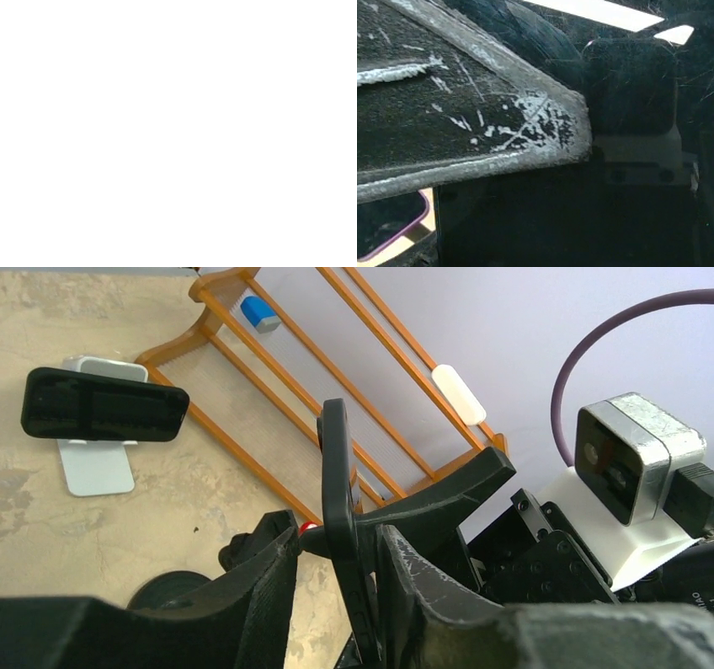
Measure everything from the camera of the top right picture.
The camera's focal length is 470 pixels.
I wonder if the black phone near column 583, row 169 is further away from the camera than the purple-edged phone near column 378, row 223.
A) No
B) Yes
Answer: A)
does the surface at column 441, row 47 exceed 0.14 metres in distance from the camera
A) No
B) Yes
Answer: A)
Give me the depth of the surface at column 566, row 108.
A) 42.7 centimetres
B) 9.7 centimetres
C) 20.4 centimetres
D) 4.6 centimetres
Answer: B)
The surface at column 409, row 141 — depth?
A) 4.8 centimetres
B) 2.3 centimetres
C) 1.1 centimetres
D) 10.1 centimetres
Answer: D)
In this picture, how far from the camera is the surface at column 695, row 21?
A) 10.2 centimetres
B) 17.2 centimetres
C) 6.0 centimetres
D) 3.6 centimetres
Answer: A)
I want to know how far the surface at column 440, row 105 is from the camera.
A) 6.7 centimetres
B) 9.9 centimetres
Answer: B)
